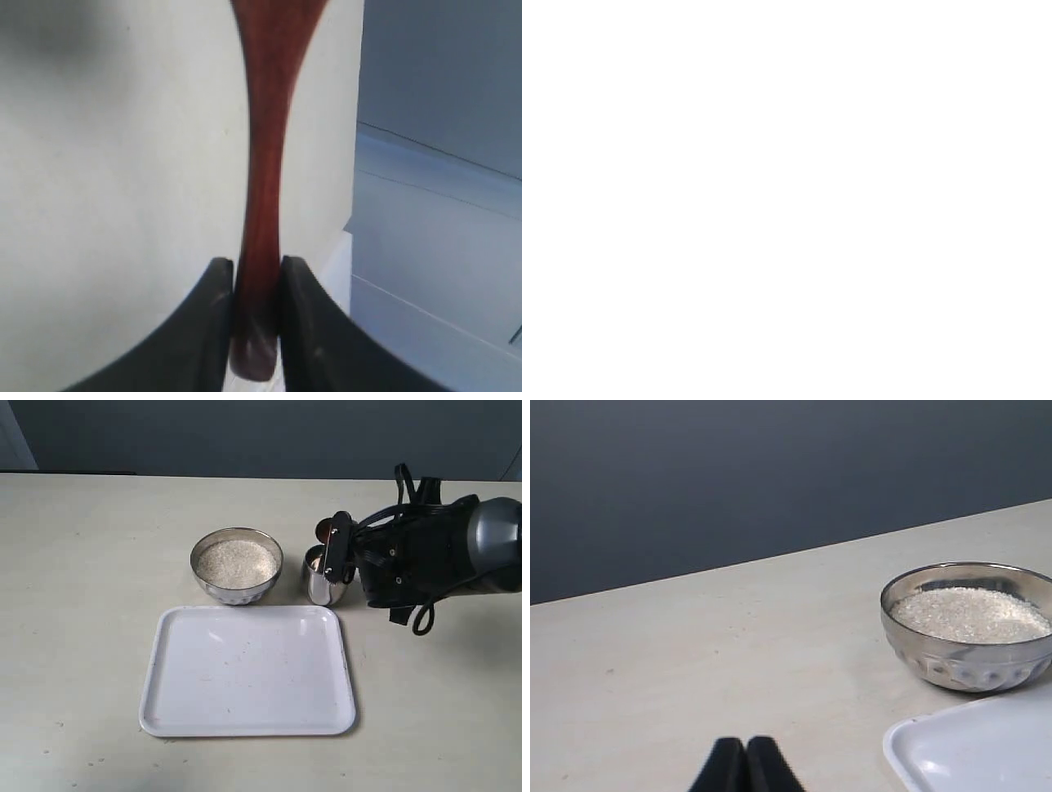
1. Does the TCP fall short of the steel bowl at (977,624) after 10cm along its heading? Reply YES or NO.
YES
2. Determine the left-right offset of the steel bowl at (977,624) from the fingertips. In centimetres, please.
right 20.4cm
